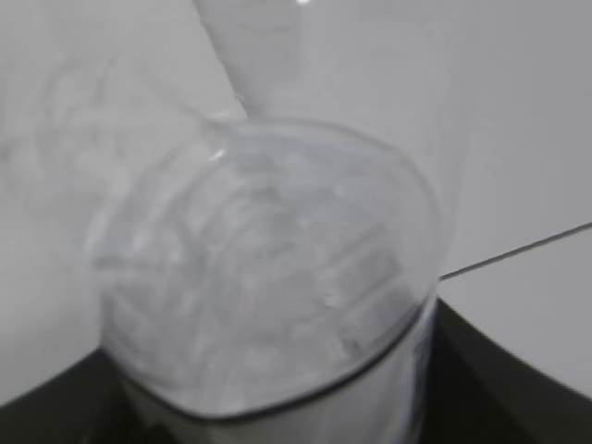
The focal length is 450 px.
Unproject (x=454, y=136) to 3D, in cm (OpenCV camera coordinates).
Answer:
(11.4, -5.0, 33.3)

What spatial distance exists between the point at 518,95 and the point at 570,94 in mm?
30

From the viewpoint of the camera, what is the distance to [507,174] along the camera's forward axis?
0.323 m

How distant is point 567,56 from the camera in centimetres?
28.8

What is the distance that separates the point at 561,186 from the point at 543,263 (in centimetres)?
5.8

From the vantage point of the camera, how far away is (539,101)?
302 millimetres

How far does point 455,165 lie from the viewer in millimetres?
337

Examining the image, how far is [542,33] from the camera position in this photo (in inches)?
11.51

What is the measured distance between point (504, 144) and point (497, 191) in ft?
0.112

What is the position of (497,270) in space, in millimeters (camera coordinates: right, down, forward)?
(150, 49, 344)

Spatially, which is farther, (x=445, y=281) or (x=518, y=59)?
(x=445, y=281)

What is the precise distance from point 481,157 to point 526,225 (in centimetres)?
5.7

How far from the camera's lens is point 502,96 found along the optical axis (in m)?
0.313

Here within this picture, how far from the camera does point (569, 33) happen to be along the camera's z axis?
11.20 inches

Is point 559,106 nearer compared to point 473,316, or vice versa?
point 559,106

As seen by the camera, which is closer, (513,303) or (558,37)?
(558,37)

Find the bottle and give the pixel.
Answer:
(269, 278)

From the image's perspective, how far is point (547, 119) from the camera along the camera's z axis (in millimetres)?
302
